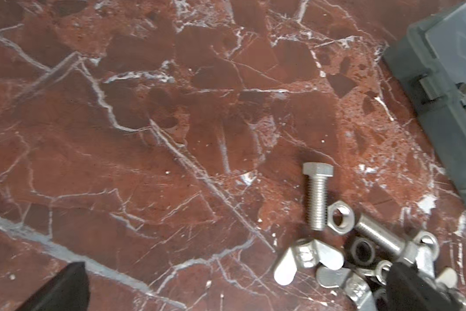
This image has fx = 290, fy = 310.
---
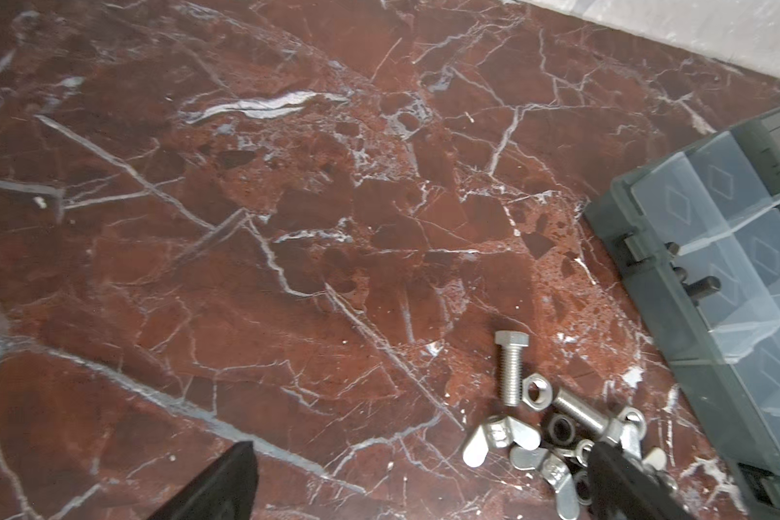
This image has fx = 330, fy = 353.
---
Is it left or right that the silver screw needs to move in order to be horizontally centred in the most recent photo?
Left
